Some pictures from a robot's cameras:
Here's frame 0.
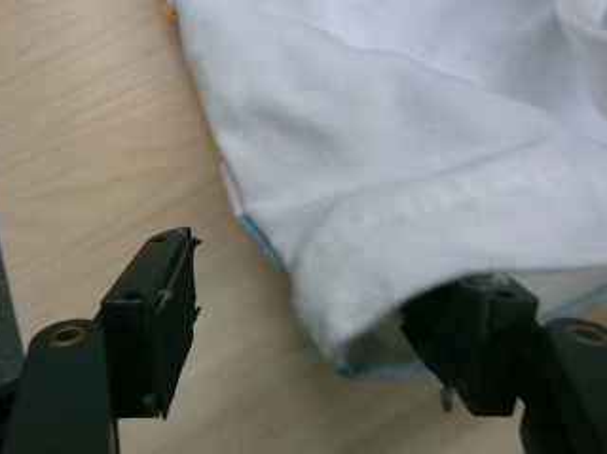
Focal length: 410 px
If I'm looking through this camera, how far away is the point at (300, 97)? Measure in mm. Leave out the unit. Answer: 169
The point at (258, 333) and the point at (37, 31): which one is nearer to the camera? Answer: point at (258, 333)
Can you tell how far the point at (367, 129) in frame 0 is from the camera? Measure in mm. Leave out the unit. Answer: 162
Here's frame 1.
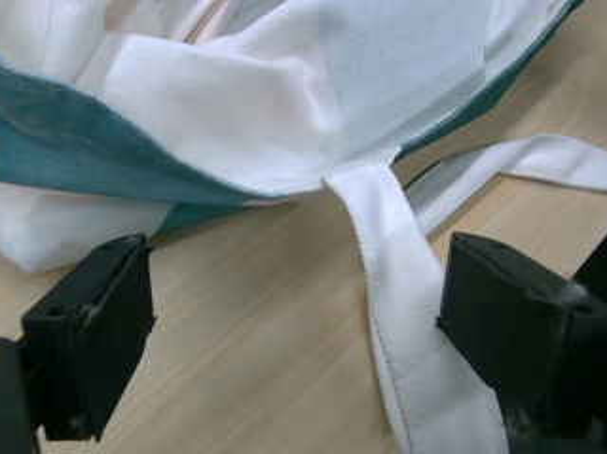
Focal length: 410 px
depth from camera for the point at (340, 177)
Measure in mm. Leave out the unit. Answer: 128
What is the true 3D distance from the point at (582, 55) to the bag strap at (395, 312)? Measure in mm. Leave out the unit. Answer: 249
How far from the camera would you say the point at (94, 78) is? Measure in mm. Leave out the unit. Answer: 132
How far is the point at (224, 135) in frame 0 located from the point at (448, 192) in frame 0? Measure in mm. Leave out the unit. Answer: 93
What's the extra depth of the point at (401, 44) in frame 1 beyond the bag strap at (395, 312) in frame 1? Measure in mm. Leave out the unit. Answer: 76
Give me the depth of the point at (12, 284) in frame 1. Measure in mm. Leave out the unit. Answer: 154
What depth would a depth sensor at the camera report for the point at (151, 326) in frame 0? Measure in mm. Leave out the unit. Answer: 70
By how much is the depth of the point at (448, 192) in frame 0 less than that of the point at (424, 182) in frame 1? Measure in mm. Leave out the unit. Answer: 75
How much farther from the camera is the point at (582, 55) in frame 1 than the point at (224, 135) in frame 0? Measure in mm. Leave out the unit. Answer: 88
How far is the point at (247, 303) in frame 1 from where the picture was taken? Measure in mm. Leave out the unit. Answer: 166
